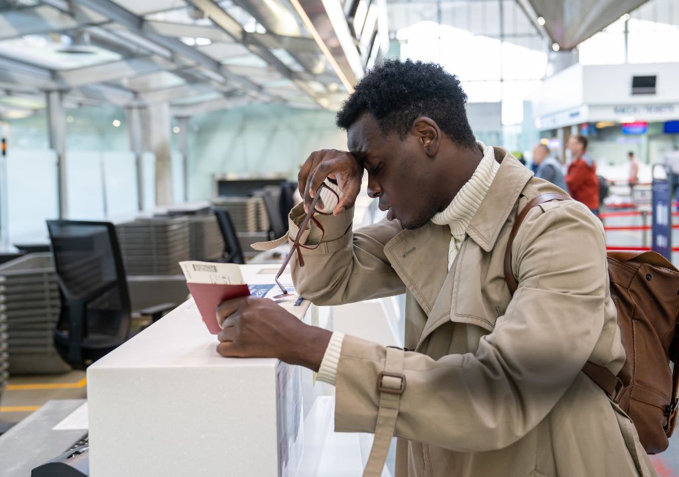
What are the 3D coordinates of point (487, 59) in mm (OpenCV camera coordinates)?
(6374, -7686, 27578)

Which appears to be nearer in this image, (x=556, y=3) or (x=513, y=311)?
(x=513, y=311)

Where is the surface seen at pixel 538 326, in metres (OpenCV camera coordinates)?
(0.32, 0.14, 1.03)

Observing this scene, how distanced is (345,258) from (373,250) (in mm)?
129

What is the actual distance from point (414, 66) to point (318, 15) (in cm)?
125

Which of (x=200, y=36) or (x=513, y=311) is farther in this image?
(x=200, y=36)

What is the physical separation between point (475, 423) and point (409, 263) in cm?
49

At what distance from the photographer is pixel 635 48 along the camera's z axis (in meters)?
26.2

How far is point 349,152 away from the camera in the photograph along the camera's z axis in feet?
4.51

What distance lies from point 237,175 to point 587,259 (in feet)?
70.3

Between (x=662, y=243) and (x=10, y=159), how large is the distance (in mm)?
8714

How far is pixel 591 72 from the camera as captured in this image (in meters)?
15.4

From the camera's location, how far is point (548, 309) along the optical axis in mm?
1036

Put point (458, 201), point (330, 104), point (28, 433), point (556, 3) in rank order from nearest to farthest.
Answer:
point (458, 201) → point (28, 433) → point (556, 3) → point (330, 104)

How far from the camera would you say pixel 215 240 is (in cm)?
852

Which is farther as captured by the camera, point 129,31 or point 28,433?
point 129,31

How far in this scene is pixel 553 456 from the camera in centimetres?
121

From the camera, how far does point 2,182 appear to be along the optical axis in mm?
7859

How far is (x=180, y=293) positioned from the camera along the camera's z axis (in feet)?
22.4

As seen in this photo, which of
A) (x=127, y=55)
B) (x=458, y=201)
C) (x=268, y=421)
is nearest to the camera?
(x=268, y=421)

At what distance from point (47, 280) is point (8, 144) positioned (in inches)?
206

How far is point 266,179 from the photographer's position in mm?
21625

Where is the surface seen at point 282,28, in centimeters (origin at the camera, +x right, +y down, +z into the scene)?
(-33, -121, 368)
